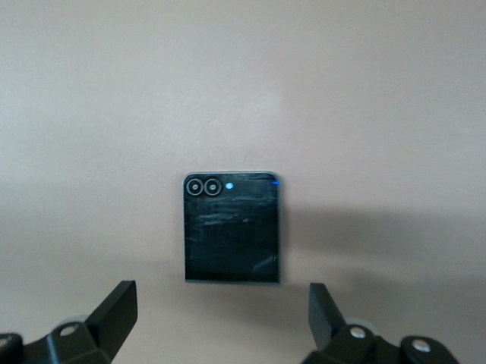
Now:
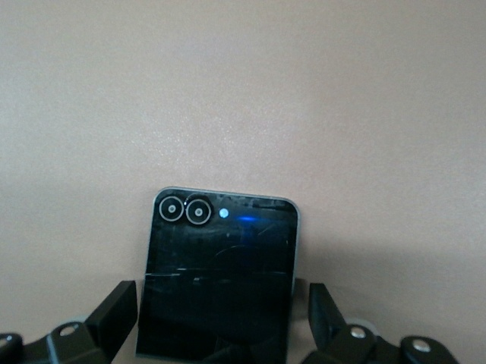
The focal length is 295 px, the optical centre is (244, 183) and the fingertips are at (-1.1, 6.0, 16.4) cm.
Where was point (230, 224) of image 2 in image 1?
[234, 192]
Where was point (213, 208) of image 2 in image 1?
[222, 183]
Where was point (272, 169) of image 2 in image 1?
[261, 151]
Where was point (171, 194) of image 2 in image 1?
[193, 177]
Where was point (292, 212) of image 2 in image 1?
[274, 181]
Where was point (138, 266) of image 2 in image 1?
[178, 227]
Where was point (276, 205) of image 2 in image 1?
[263, 177]
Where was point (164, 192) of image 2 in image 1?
[188, 177]
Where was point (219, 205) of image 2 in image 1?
[225, 181]
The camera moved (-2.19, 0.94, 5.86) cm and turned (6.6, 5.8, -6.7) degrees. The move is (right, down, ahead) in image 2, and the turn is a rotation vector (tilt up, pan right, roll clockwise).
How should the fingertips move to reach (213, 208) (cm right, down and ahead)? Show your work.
Match in image 1: (222, 183)
Lens distortion: small
Corrected for the turn = (222, 183) rotated by (-6.6, -5.8, 6.7) degrees = (190, 213)
Parallax in x = 190 − 213 = -23 px
Pixels from centre = 190 − 244 = -54 px
Depth = (focal length × move right − pixels from centre × move ahead) ÷ parallax = (295 × (-2.19) − (-54) × 5.86) ÷ (-23) = (-646.05 − (-316.44)) ÷ (-23) = -329.61 ÷ (-23) = 14.3 cm
Right of the camera = (x − centre x) × depth ÷ focal length = (213 − 244) × 14.3 ÷ 295 = -1.5 cm
Down from the camera = (y − centre y) × depth ÷ focal length = (208 − 183) × 14.3 ÷ 295 = 1.2 cm
Offset = (right, down, depth) − fingertips = (-1.5, 1.2, 14.3) − (-1.1, 6.0, 16.4) = (-0.4, -4.8, -2.1) cm
Would closing now pinch that exact spot? no
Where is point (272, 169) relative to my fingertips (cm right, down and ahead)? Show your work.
Match in image 1: (261, 151)
Lens distortion: small
Corrected for the turn = (261, 151) rotated by (-6.6, -5.8, 6.7) degrees = (233, 186)
Parallax in x = 233 − 272 = -39 px
Pixels from centre = 233 − 244 = -11 px
Depth = (focal length × move right − pixels from centre × move ahead) ÷ parallax = (295 × (-2.19) − (-11) × 5.86) ÷ (-39) = (-646.05 − (-64.46)) ÷ (-39) = -581.59 ÷ (-39) = 14.9 cm
Right of the camera = (x − centre x) × depth ÷ focal length = (272 − 244) × 14.9 ÷ 295 = 1.4 cm
Down from the camera = (y − centre y) × depth ÷ focal length = (169 − 183) × 14.9 ÷ 295 = -0.7 cm
Offset = (right, down, depth) − fingertips = (1.4, -0.7, 14.9) − (-1.1, 6.0, 16.4) = (2.5, -6.7, -1.5) cm
Would closing now pinch that exact spot? no
